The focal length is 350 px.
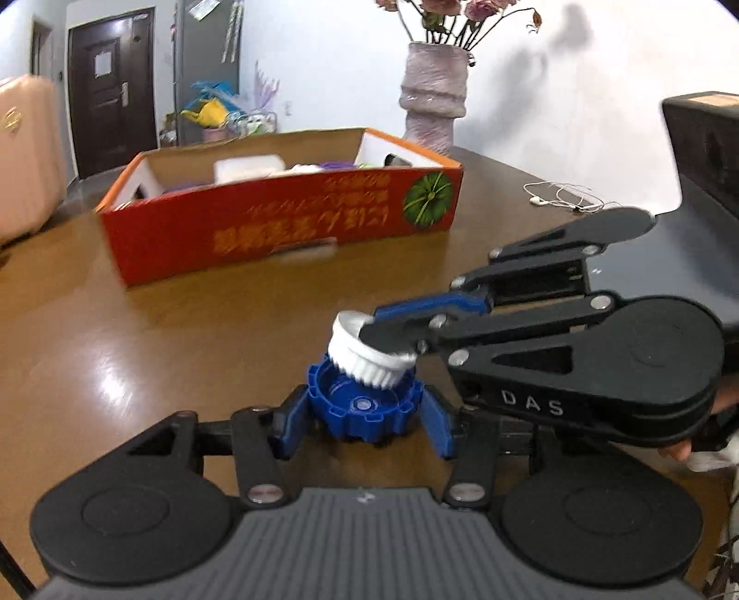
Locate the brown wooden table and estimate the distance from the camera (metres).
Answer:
[139,351], 0.186 metres

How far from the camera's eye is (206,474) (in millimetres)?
131

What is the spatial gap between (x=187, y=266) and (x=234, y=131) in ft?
6.679

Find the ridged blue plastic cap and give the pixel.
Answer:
(360, 406)

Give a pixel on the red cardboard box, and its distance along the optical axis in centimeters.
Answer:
(287, 221), 26.9 centimeters

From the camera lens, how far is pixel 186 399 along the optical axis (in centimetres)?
16.4

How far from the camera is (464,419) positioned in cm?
10.1

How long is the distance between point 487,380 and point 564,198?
1.961ft

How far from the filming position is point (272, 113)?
184.0 centimetres

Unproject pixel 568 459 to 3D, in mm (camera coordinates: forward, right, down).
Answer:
(63, 45, 34)

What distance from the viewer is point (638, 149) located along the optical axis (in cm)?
44.4

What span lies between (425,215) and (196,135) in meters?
2.930

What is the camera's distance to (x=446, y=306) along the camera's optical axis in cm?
14.3

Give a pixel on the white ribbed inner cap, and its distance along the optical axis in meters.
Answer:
(365,355), 0.144 meters

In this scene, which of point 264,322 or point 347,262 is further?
point 347,262

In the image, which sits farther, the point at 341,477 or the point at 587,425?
the point at 341,477

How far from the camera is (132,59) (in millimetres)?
2645

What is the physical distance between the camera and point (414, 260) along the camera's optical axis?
0.299m

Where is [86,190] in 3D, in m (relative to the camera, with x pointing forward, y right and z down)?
(2.735, -3.162, -1.306)

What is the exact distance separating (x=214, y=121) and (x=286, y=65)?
844 millimetres

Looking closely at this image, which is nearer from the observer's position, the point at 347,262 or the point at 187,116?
the point at 347,262
